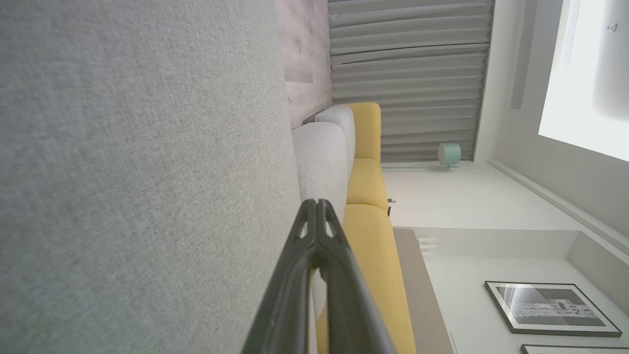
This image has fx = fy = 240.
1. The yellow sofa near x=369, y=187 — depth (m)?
1.98 meters.
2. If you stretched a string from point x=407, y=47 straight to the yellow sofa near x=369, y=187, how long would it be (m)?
2.21 meters.
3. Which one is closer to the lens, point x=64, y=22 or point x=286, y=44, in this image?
Point x=64, y=22.
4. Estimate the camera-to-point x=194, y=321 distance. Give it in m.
0.16 meters.
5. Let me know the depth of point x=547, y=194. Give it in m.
2.22 meters.
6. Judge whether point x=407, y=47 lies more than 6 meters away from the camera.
Nope.
